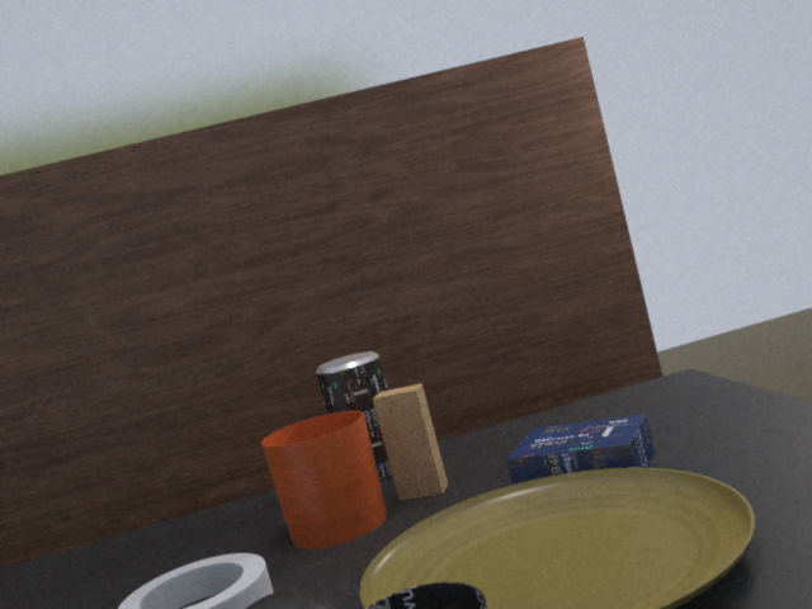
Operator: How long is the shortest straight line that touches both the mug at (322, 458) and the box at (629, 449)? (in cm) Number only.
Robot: 11.4
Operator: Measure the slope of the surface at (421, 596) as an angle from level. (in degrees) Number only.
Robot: 90
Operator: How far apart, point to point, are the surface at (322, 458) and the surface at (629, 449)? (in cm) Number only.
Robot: 24.1
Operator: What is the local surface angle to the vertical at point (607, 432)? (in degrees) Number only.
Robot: 90
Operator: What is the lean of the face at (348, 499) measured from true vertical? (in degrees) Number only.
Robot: 2
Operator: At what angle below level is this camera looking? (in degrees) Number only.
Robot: 5
